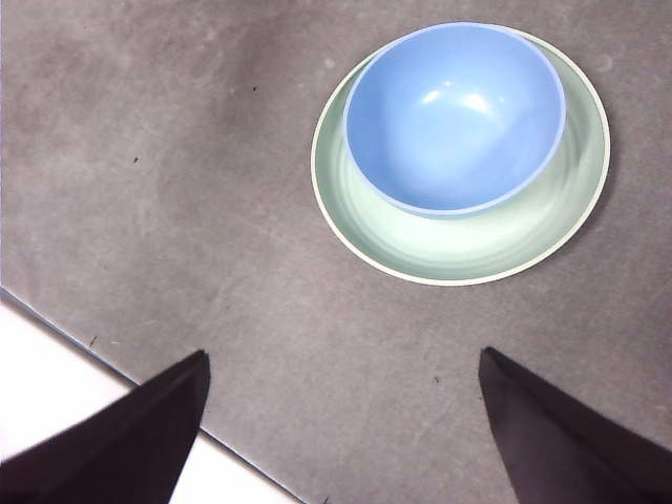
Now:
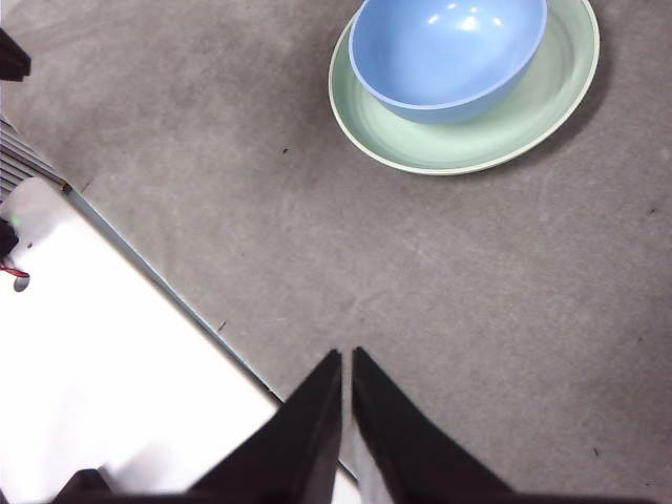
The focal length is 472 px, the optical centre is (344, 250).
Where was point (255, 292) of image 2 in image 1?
[122, 301]
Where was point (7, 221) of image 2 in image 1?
out of view
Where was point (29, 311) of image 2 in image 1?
out of view
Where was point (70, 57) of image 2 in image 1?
out of view
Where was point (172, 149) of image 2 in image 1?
[23, 176]
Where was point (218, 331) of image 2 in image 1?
[90, 346]
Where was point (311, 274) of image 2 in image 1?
[175, 274]
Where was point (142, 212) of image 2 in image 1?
out of view
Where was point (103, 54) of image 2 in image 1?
out of view
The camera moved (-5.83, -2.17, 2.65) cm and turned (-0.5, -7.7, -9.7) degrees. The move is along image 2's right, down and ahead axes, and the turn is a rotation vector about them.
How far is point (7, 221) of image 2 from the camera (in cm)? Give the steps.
Match in image 1: out of view, so can't triangulate
Depth by eye ≈ 47.8 cm
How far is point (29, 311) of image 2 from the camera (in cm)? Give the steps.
Match in image 1: out of view, so can't triangulate
Depth by eye ≈ 43.0 cm
